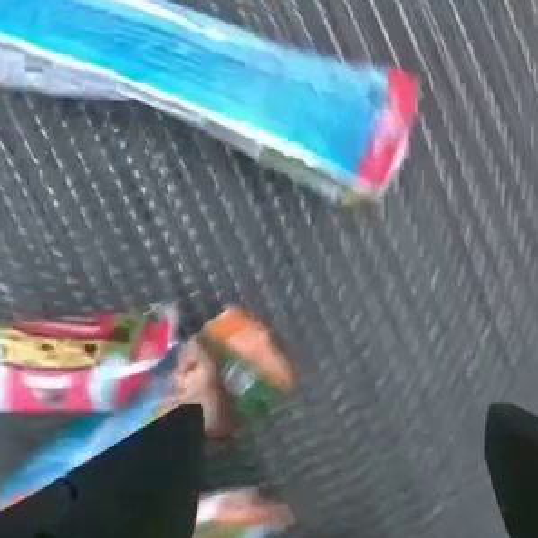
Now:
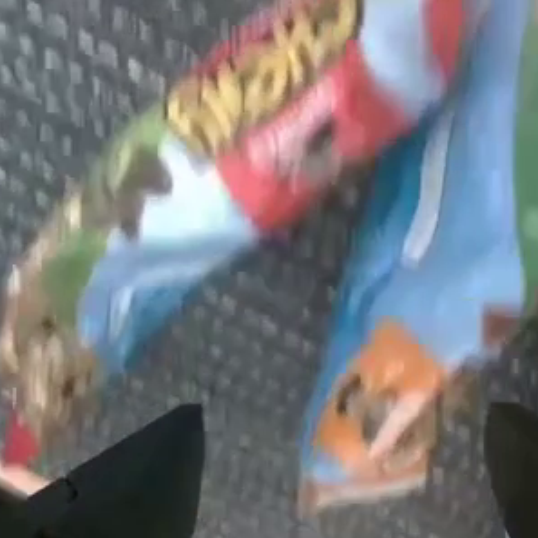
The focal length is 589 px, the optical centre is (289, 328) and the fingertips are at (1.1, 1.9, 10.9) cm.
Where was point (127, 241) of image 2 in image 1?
out of view
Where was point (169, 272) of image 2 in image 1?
out of view
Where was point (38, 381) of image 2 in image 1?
out of view
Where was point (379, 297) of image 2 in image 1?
[47, 473]
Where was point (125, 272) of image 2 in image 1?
out of view
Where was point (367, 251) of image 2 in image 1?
[54, 449]
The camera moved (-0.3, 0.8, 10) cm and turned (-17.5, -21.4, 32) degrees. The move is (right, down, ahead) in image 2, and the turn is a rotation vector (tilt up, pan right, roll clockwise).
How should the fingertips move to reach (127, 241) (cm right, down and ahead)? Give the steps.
Same point in image 1: out of view, so can't triangulate
Estimated depth ≈ 10.0 cm
Right of the camera = (x - centre x) * depth / focal length = (127 - 289) * 10.0 / 589 = -2.8 cm
Down from the camera = (y - centre y) * depth / focal length = (241 - 328) * 10.0 / 589 = -1.5 cm
Offset = (right, down, depth) - fingertips = (-2.8, -1.5, 10.0) - (1.1, 1.9, 10.9) = (-3.9, -3.4, -0.9) cm
Between the fingers? no
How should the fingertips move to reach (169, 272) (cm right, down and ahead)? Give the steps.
Same point in image 1: out of view, so can't triangulate
Estimated depth ≈ 10.6 cm
Right of the camera = (x - centre x) * depth / focal length = (169 - 289) * 10.6 / 589 = -2.2 cm
Down from the camera = (y - centre y) * depth / focal length = (272 - 328) * 10.6 / 589 = -1.0 cm
Offset = (right, down, depth) - fingertips = (-2.2, -1.0, 10.6) - (1.1, 1.9, 10.9) = (-3.3, -2.9, -0.3) cm
Between the fingers? no
